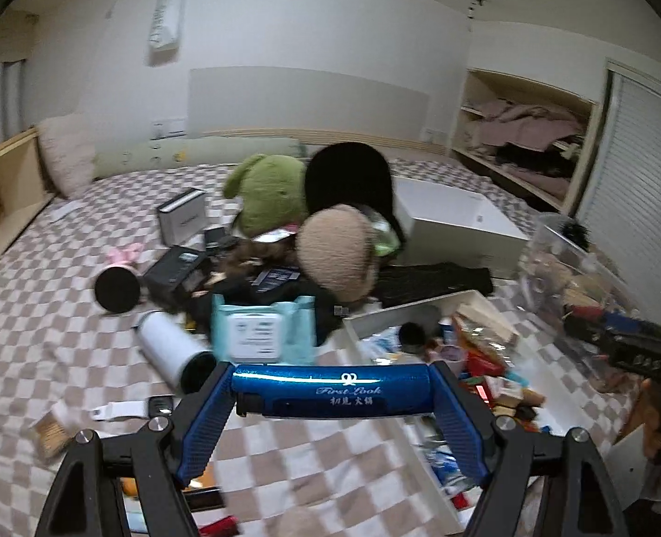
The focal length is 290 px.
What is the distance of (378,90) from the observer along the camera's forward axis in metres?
1.187

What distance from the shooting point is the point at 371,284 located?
0.491m

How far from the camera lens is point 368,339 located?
40.9 centimetres

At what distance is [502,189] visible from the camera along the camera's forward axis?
4.047 feet

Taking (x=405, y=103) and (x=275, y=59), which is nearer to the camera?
(x=275, y=59)

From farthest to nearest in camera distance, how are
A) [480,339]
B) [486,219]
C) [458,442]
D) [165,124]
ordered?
[165,124] → [486,219] → [480,339] → [458,442]

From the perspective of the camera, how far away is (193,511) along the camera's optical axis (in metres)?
0.185

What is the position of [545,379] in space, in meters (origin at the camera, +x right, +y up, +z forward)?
(0.342, -0.167, 0.330)

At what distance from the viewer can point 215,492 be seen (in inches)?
7.95

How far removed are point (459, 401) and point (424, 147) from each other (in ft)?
5.365

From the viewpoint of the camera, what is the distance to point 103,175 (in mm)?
834

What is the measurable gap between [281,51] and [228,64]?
0.227 metres

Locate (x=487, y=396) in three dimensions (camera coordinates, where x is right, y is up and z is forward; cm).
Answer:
(20.7, -16.3, 30.4)

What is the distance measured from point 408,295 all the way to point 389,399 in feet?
1.313

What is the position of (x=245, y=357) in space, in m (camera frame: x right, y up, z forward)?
(-0.108, -0.111, 0.339)

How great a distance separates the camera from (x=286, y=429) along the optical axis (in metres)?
0.289

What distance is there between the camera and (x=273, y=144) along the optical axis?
1101mm

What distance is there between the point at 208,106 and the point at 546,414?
142.5 centimetres

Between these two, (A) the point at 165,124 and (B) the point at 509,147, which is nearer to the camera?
(A) the point at 165,124

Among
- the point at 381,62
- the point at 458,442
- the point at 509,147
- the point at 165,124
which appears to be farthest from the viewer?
the point at 509,147

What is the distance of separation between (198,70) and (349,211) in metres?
1.015

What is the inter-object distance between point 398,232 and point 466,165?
4.128 ft

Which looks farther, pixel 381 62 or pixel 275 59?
pixel 381 62
